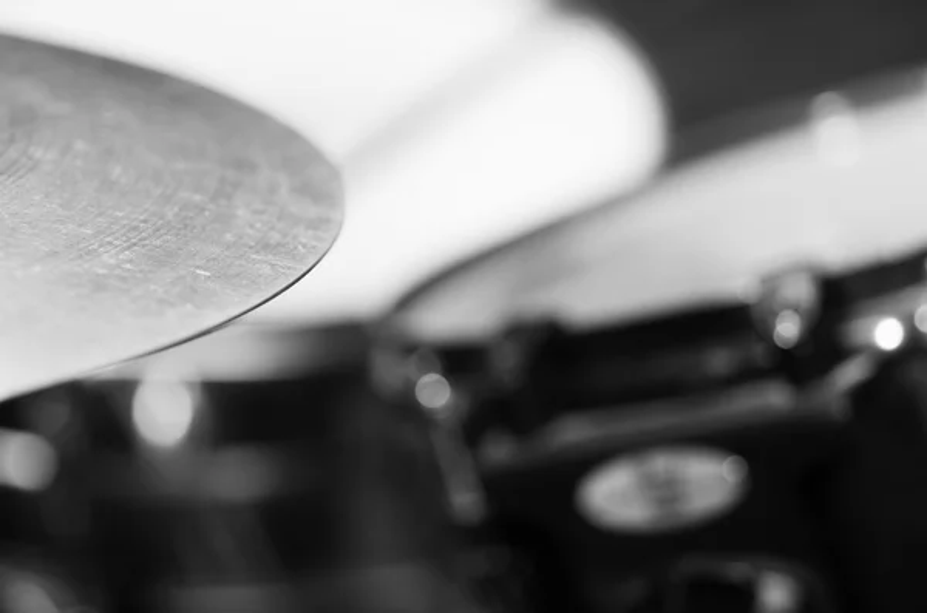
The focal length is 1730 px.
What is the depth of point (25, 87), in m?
0.487
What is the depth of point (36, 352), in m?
0.553
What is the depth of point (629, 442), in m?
0.716
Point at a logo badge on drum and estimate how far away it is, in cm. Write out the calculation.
Pixel: (662, 490)
Edge pixels: (577, 502), (747, 476)
Apparent size = √((747 − 577)² + (502 − 476)²) = 172 px
Real size ≈ 7.2 cm
Distance from the camera = focal length × real size ÷ apparent size = 1730 × 7.2 ÷ 172 = 72.4 cm
